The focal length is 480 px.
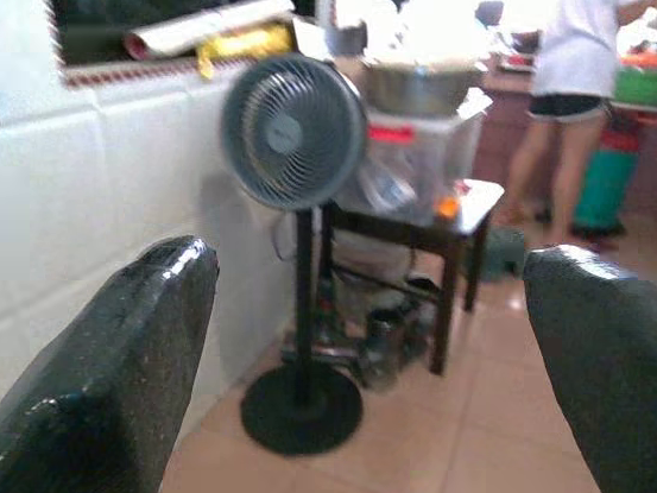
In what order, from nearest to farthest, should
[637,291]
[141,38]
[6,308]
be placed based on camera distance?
[637,291] → [6,308] → [141,38]

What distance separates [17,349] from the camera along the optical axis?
0.65m

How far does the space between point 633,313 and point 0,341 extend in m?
0.73

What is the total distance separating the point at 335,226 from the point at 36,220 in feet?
2.21

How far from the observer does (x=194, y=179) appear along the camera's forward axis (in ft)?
2.96

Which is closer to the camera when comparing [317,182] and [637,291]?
[637,291]

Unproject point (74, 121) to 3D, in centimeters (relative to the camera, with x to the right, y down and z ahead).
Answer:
(-34.1, -16.7, 65.5)

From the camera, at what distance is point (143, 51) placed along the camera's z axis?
76.6cm

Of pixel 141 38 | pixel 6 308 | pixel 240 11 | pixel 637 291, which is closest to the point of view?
pixel 637 291

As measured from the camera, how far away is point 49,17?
61.5 cm

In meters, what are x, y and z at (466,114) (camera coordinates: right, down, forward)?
(0.307, -0.293, 1.081)

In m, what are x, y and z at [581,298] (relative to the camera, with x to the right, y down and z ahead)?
(0.042, 0.009, 0.080)

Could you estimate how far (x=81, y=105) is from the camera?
0.66 metres

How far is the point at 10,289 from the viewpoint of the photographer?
0.62 metres

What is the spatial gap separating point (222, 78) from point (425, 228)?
1.711ft

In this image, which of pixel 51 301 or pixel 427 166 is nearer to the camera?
pixel 51 301

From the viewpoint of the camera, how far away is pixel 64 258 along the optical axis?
0.69 m

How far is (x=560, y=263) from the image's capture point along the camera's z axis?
8.9 centimetres

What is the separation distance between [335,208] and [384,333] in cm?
31.7

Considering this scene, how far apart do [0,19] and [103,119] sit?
0.17m

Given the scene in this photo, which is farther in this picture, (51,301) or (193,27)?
(193,27)

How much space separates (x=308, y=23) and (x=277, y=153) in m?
0.55

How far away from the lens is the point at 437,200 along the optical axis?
1074 mm
